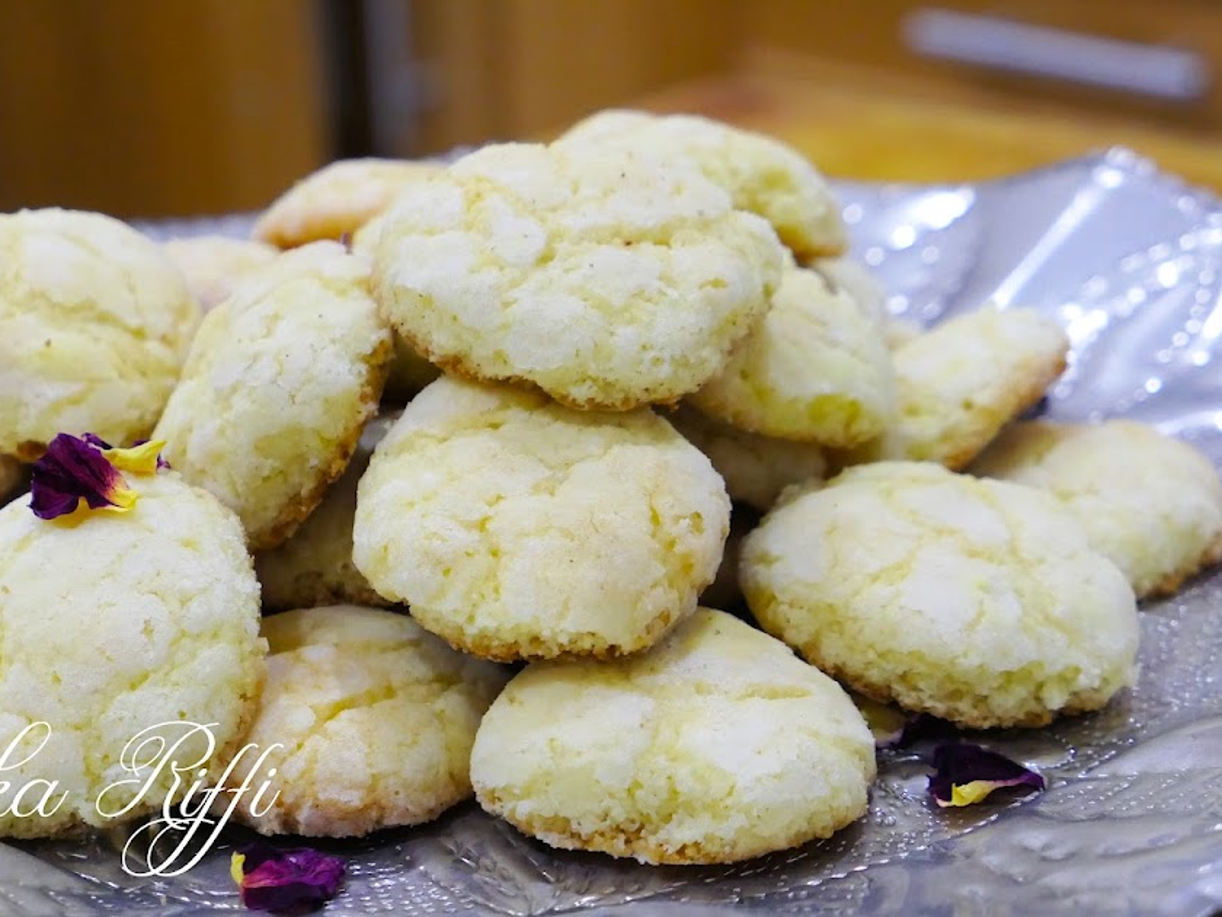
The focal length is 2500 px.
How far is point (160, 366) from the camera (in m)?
0.346
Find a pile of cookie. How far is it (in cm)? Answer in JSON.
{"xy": [485, 499], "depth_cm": 31.2}
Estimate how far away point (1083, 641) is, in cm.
32.4
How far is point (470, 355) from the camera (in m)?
0.319
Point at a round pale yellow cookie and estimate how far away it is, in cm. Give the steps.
Location: (573, 272)
Endpoints: (374, 255), (773, 287)
Span in the image = √((773 - 374)² + (287 - 255)²) = 400 px
Physical span ≈ 5.1 cm
Distance = focal length × physical span / span in the image = 2500 × 5.1 / 400 = 31.9 cm
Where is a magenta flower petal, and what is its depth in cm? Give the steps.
Location: (975, 775)
Endpoints: (928, 777), (1040, 775)
Span in the image = √((1040 - 928)² + (777 - 775)²) = 112 px
Physical span ≈ 1.4 cm
Distance = focal length × physical span / span in the image = 2500 × 1.4 / 112 = 31.2 cm
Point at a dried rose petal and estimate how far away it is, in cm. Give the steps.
Location: (76, 479)
Endpoints: (31, 475), (137, 495)
Span in the image = √((137 - 31)² + (495 - 475)²) = 108 px
Physical span ≈ 1.4 cm
Distance = focal length × physical span / span in the image = 2500 × 1.4 / 108 = 32.4 cm
